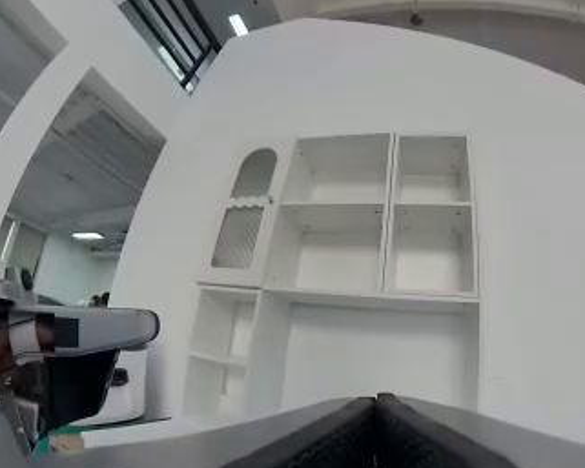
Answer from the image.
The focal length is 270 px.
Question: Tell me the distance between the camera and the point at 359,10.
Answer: 3.83 m

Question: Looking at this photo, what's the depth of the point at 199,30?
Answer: 2.43 m

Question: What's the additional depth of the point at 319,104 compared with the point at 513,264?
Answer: 0.73 m

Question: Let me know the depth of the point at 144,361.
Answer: 1.11 m

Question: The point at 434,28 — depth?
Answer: 3.48 m

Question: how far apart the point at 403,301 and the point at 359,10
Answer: 5.03 m

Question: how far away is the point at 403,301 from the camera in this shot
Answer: 0.73 m

